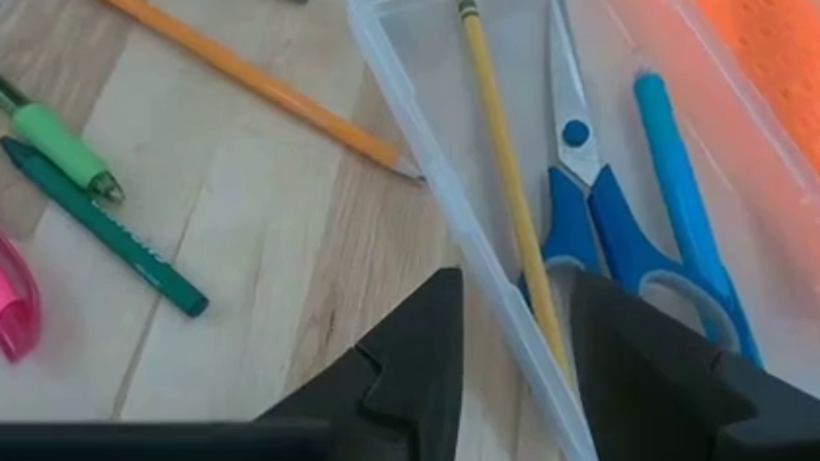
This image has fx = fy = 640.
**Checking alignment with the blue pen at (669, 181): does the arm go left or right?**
Right!

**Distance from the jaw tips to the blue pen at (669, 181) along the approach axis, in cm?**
Still 13.7 centimeters.

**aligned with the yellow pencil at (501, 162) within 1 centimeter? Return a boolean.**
False

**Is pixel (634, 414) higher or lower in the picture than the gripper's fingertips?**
Pixel (634, 414) is lower in the picture.

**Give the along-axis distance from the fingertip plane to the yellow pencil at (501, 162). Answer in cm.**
12.9 centimeters ahead.

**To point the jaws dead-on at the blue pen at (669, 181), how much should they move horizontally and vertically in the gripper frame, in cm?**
The gripper should go 7.1 centimeters to the right and 3.0 centimeters down.

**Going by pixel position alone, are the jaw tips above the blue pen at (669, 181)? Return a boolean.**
False.

